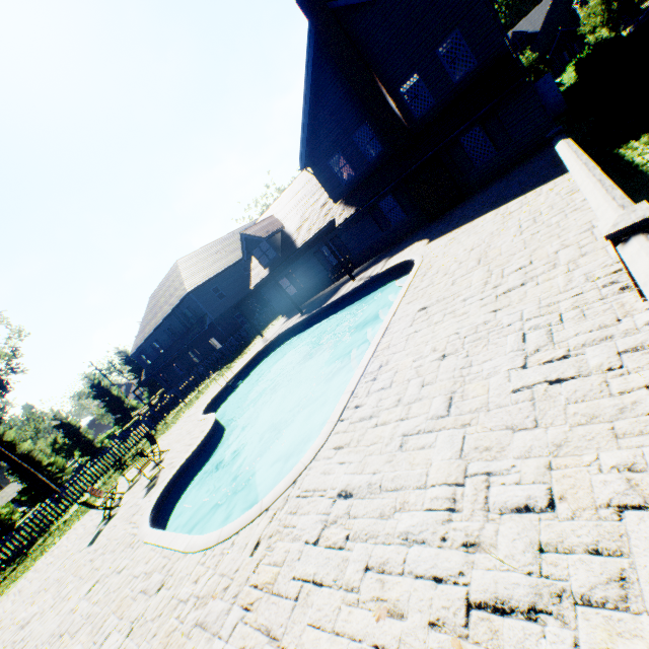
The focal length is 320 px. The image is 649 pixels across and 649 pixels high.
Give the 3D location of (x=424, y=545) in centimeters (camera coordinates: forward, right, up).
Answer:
(312, 96, -212)

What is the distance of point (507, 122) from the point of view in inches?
561

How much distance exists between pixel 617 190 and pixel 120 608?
35.2ft

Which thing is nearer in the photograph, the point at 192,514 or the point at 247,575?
the point at 247,575

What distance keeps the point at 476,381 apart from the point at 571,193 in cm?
643

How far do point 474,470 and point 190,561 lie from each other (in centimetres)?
521

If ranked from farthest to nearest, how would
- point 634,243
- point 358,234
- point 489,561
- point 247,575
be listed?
point 358,234 → point 247,575 → point 634,243 → point 489,561

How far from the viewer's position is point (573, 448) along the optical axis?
9.63 feet

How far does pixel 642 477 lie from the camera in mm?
2436

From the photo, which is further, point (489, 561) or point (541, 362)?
point (541, 362)

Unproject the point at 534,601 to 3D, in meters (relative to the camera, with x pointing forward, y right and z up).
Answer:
(2.26, 1.47, -1.93)

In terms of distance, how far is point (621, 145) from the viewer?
8156mm

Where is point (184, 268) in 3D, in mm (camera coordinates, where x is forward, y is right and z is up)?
(35062, -15175, 6081)

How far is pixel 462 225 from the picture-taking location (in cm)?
1225

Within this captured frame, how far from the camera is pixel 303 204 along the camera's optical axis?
23344mm

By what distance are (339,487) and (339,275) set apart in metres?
18.7

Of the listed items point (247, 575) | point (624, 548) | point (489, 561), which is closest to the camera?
point (624, 548)

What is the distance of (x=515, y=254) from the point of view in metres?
7.12

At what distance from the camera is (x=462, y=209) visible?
1466 cm

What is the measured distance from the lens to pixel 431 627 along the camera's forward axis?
8.34 feet

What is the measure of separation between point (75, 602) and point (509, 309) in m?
11.2

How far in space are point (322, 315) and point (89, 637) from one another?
14519 mm

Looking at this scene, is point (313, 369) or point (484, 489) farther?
point (313, 369)
